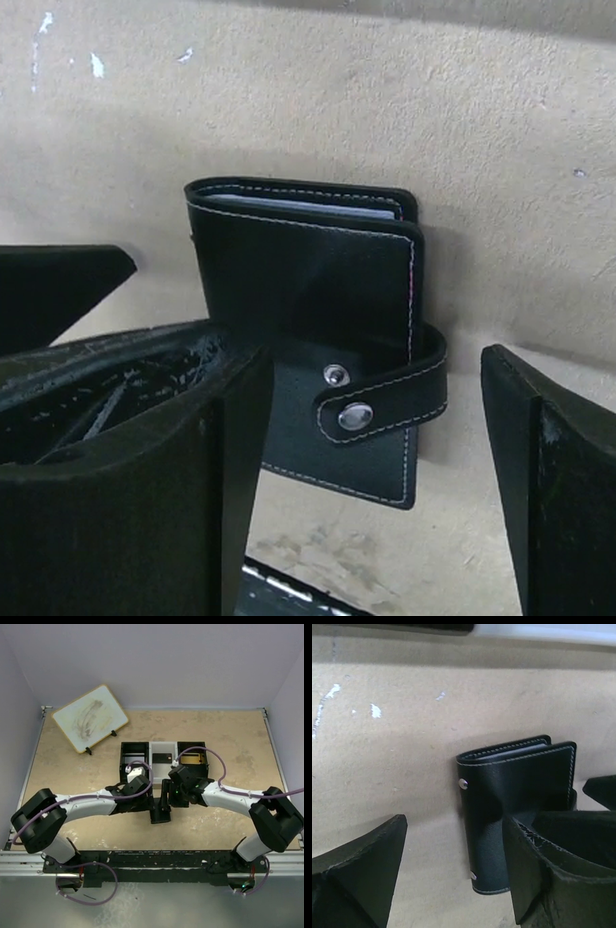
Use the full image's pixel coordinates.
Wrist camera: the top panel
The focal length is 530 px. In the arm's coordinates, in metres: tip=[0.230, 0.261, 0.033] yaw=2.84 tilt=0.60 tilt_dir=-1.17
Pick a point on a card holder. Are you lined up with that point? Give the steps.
Card holder: pixel (304, 292)
Going straight down, the gripper lands at: (381, 349)
Offset right in the picture: about -0.023 m
Offset up in the picture: about 0.015 m
Picture right, in the arm's axes = (cos(yaw), sin(yaw)) = (cos(2.84), sin(2.84)) = (-0.955, 0.297)
Picture up, in the arm's axes = (-sin(yaw), cos(yaw)) = (-0.297, -0.955)
Move = offset right * picture right + offset up * picture up = -0.023 * (-0.955, 0.297) + 0.015 * (-0.297, -0.955) = (0.018, -0.021) m
New position = tip + move = (0.230, 0.261) + (0.018, -0.021) = (0.248, 0.240) m
Length of the move = sqrt(0.018^2 + (-0.021)^2) = 0.028 m
Lined up (within 0.02 m)? 0.028 >= 0.02, so no
